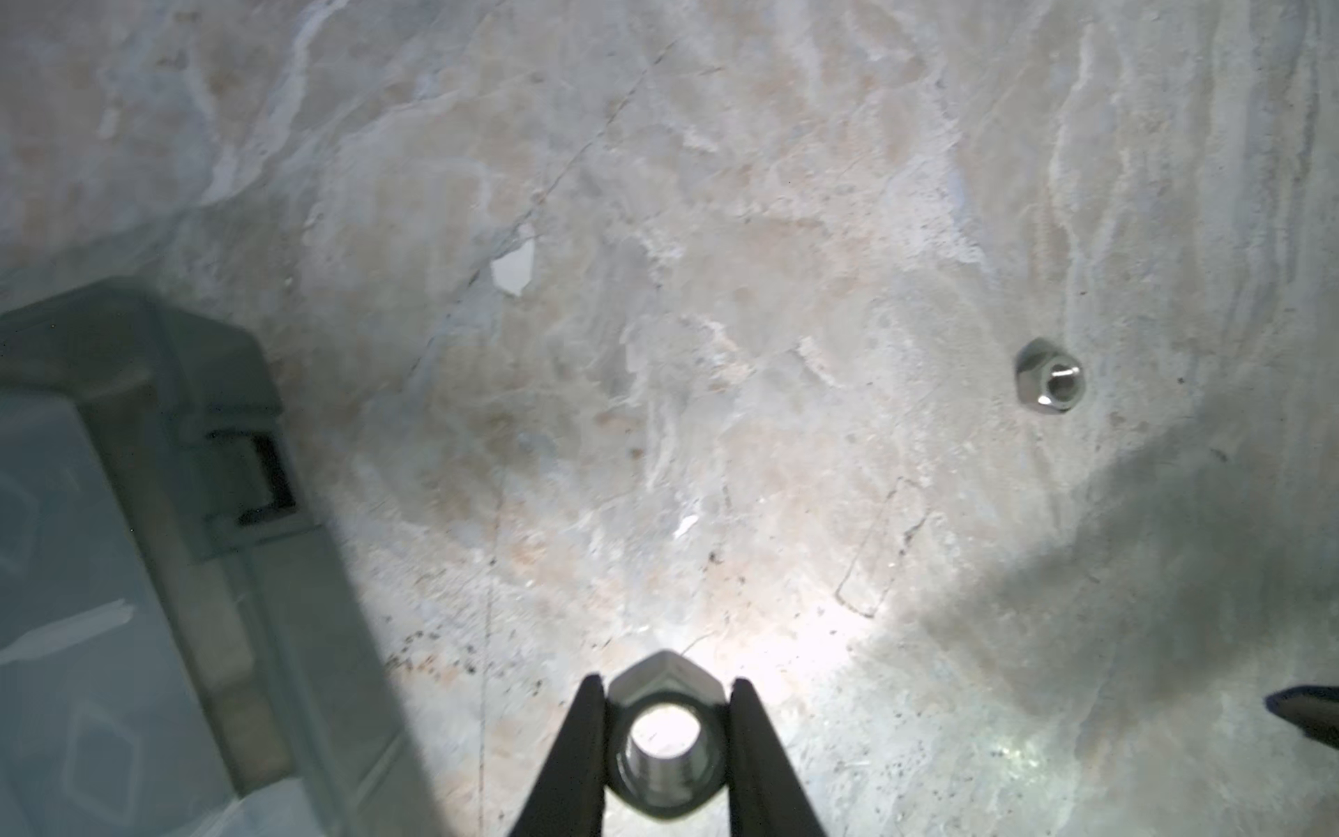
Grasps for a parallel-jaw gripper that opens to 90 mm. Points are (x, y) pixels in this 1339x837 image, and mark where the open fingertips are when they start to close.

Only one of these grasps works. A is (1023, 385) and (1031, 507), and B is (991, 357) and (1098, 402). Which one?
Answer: B

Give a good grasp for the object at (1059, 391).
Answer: [[1040, 324], [1048, 445]]

